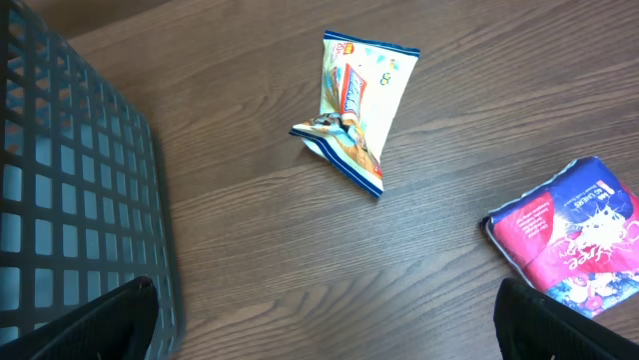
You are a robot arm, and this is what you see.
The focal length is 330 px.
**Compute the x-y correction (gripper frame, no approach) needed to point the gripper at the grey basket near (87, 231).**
Shift 19.8 centimeters to the left and 8.7 centimeters down.

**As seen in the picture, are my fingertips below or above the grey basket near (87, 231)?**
In the picture, the fingertips are below the grey basket near (87, 231).

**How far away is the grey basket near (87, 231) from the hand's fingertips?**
It measures 26.7 centimeters.

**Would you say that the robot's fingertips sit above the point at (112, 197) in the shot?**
No.

